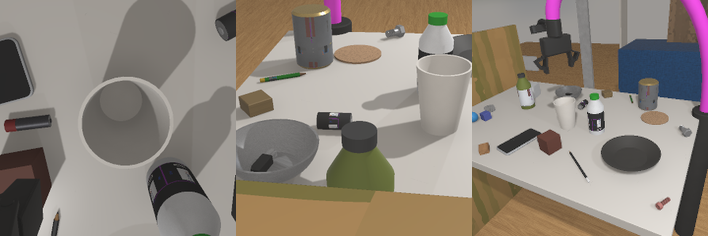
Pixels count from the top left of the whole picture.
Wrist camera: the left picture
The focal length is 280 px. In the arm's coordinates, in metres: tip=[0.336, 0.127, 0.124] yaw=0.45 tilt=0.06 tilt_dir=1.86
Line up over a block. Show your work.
Block: at (17, 169)
Going straight down, the gripper lands at: (119, 100)
Error right in the image ≈ -0.104 m
Error up in the image ≈ -0.062 m
Image right, in the arm's axes = (cos(yaw), sin(yaw)) = (cos(0.45), sin(0.45)) = (0.900, 0.435)
Image up, in the arm's axes = (-sin(yaw), cos(yaw)) = (-0.435, 0.900)
Move = error right × image right + error up × image up = -0.104 × (0.900, 0.435) + (-0.062) × (-0.435, 0.900) = (-0.067, -0.101) m
New position = tip + move = (0.336, 0.127) + (-0.067, -0.101) = (0.269, 0.026) m
Distance to move = √((-0.067)² + (-0.101)²) = 0.121 m
Lined up before moving (within 0.02 m)? 0.121 ≥ 0.02, so no
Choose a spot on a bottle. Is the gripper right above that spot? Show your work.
Bottle: at (182, 207)
Going straight down, the gripper lands at: (119, 100)
Error right in the image ≈ 0.051 m
Error up in the image ≈ -0.077 m
Image right, in the arm's axes = (cos(yaw), sin(yaw)) = (cos(0.45), sin(0.45)) = (0.900, 0.435)
Image up, in the arm's axes = (-sin(yaw), cos(yaw)) = (-0.435, 0.900)
Move = error right × image right + error up × image up = 0.051 × (0.900, 0.435) + (-0.077) × (-0.435, 0.900) = (0.079, -0.047) m
New position = tip + move = (0.336, 0.127) + (0.079, -0.047) = (0.415, 0.080) m
Distance to move = √(0.079² + (-0.047)²) = 0.092 m
Lined up (within 0.02 m)? 0.092 ≥ 0.02, so no
